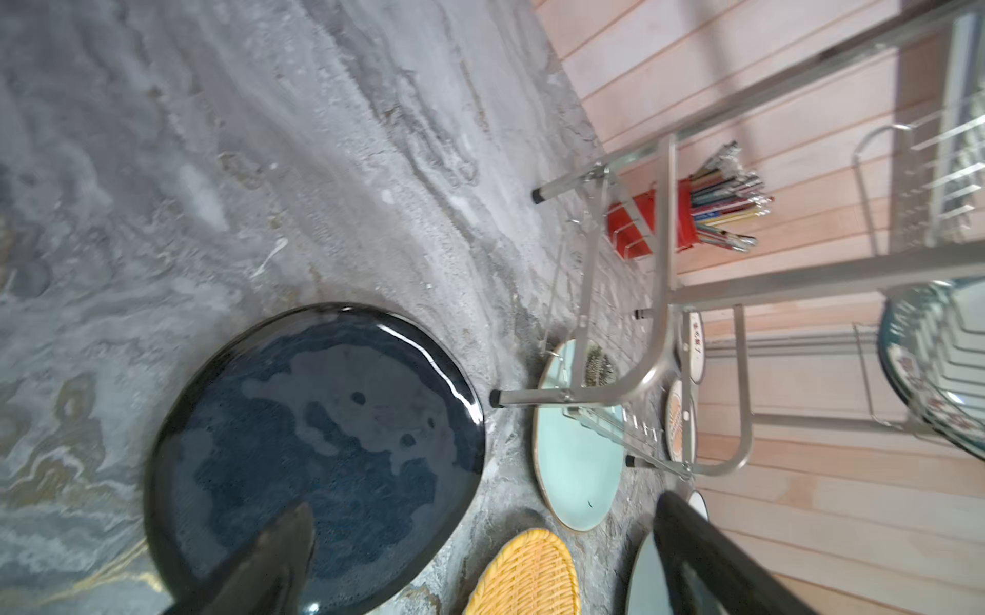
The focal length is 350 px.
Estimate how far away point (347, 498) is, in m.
0.21
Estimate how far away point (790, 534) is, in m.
0.67
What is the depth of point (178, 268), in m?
0.17
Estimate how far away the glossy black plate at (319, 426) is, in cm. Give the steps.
True size: about 19.8 cm
Opposite edges: (158, 435), (480, 480)
Size in the image = sqrt((480 - 158)^2 + (480 - 435)^2) = 325 px
Depth = focal length * true size / size in the image = 350 * 19.8 / 325 = 21.3 cm
